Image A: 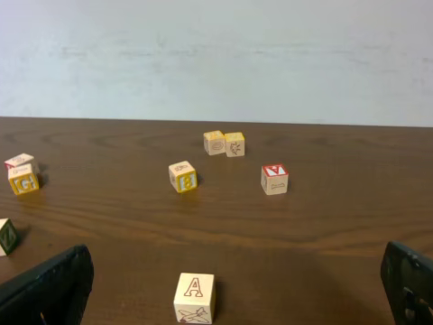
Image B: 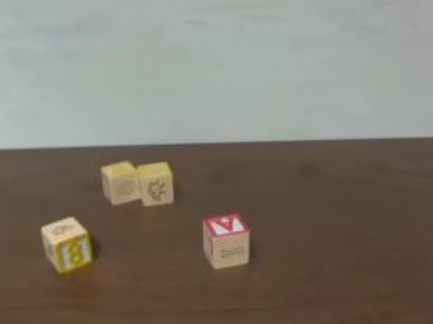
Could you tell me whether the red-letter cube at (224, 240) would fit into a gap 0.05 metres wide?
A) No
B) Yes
B) Yes
